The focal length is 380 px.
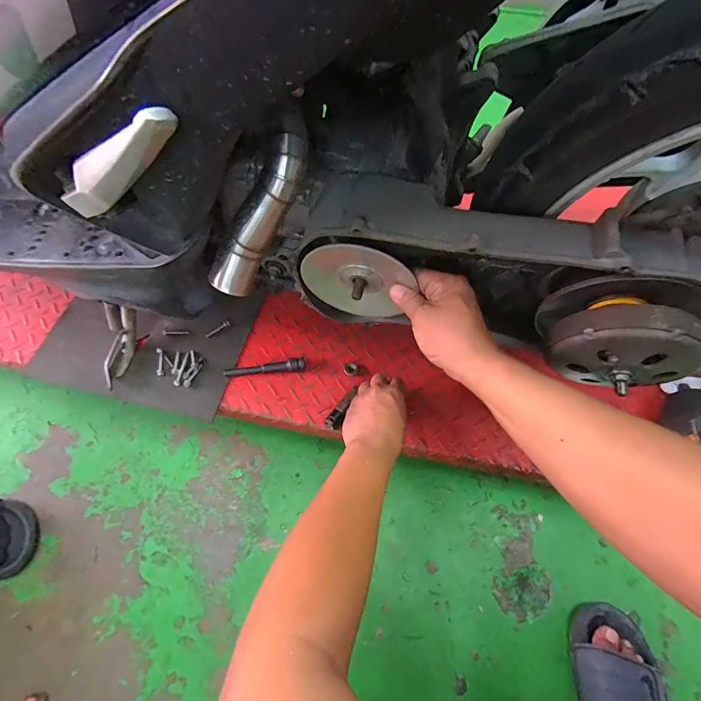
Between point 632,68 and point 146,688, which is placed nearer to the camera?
point 632,68

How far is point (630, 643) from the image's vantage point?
1.817 ft

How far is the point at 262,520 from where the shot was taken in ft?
2.096

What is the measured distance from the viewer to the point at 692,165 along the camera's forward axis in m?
0.402

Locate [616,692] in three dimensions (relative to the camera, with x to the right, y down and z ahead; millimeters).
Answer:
(357, 459, 507)

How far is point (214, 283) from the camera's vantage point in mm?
399

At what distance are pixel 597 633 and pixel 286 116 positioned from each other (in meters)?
0.786

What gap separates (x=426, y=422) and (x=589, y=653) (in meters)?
0.394

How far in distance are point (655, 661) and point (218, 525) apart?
0.695 meters

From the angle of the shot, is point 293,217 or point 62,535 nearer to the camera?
point 293,217

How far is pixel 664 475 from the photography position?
262mm

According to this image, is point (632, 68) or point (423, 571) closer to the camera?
point (632, 68)

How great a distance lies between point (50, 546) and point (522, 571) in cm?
76.5

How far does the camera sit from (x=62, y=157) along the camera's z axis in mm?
247

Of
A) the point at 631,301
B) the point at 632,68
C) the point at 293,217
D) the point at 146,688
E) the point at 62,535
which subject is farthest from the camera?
the point at 62,535

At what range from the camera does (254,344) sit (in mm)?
635

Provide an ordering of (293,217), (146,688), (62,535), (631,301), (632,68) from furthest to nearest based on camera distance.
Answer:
(62,535) → (146,688) → (293,217) → (631,301) → (632,68)

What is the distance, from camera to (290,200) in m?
0.353

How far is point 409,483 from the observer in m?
0.675

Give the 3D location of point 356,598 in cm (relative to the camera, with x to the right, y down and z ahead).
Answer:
(0.5, 18.8, 28.6)

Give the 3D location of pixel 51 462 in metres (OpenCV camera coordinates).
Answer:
(-0.524, 0.196, 0.662)

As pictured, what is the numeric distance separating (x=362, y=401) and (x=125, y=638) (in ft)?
1.673

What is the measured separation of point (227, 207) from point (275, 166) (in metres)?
0.140
